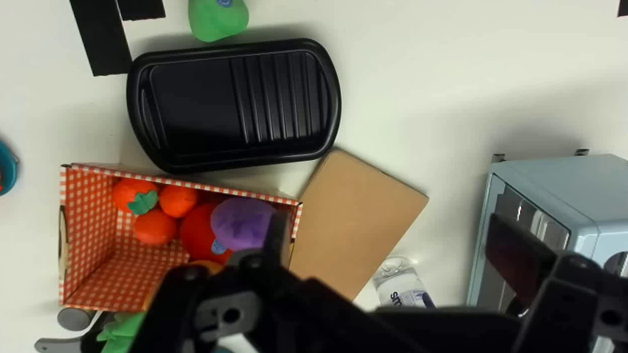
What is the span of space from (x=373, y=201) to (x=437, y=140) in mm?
126

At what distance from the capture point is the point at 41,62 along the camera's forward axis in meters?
0.438

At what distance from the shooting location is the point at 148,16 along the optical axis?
1.404 ft

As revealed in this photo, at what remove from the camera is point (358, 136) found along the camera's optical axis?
51.2cm

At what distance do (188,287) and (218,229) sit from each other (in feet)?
1.094

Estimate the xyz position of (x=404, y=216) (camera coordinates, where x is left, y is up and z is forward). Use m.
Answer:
(-0.138, -0.060, 0.559)

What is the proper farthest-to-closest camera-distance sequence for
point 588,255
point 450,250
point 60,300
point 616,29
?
point 450,250 → point 616,29 → point 60,300 → point 588,255

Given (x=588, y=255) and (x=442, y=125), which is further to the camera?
(x=442, y=125)

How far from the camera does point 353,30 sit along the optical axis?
0.454 meters

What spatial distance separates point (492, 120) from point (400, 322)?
0.503 metres

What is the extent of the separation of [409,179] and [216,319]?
18.48 inches

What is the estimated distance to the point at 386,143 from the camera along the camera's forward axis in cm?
52.1

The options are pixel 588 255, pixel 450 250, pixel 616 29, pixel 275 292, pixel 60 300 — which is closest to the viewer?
pixel 275 292

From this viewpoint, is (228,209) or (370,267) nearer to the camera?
(228,209)

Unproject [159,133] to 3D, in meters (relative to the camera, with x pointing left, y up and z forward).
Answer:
(0.199, 0.056, 0.477)

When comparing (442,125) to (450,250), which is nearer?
(442,125)

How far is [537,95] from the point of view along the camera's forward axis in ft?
1.679

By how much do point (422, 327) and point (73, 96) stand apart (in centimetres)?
50.7

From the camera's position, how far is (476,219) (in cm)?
58.8

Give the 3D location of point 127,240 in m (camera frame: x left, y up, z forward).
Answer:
(0.266, -0.091, 0.526)

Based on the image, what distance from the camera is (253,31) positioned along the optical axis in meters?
0.444

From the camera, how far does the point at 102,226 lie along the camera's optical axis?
0.486 m

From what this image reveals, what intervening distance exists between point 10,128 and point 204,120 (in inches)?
9.39
